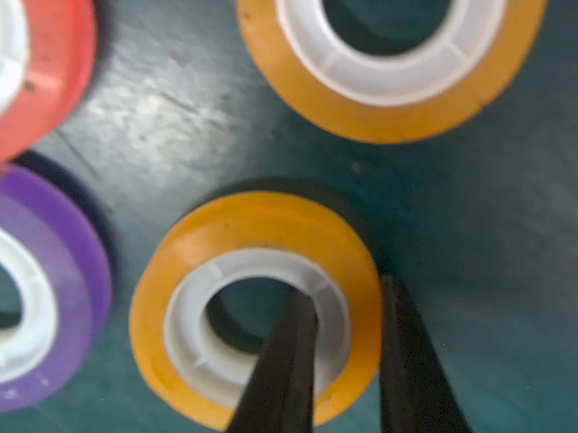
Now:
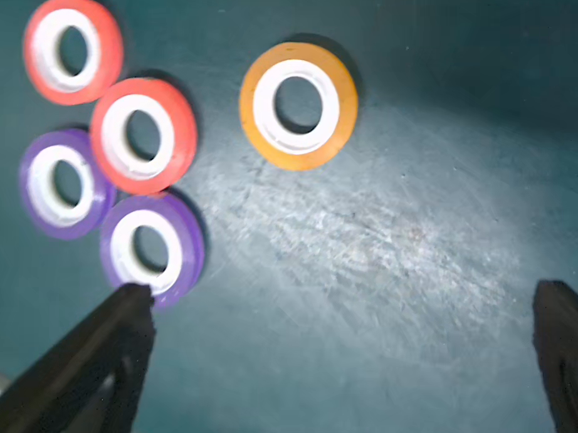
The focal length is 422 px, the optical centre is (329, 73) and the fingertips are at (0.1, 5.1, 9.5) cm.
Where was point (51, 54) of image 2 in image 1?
out of view
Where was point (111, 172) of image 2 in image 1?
out of view
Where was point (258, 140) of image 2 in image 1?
[278, 57]
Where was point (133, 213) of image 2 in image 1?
out of view
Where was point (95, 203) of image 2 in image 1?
out of view
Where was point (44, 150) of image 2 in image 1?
out of view
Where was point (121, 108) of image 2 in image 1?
out of view
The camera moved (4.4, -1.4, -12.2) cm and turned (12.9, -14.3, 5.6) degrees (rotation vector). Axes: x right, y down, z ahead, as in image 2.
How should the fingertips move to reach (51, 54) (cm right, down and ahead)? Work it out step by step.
Match in image 1: out of view, so can't triangulate
Depth by eye ≈ 22.1 cm
Right of the camera = (x − centre x) × depth ÷ focal length = (51 − 329) × 22.1 ÷ 422 = -14.6 cm
Down from the camera = (y − centre y) × depth ÷ focal length = (54 − 73) × 22.1 ÷ 422 = -1.0 cm
From the fingertips = (right, down, depth) − fingertips = (-14.6, -1.0, 22.1) − (0.1, 5.1, 9.5) = (-14.7, -6.1, 12.6) cm
Would closing now pinch that exact spot? no
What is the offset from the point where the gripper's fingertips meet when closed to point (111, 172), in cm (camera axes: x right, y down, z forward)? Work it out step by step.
Match in image 1: out of view, so can't triangulate
Depth by eye ≈ 21.4 cm
Right of the camera ≈ -11.1 cm
Down from the camera ≈ 4.7 cm
From the fingertips = (right, down, depth) − fingertips = (-11.1, 4.7, 21.4) − (0.1, 5.1, 9.5) = (-11.2, -0.4, 11.9) cm
Would closing now pinch that exact spot? no
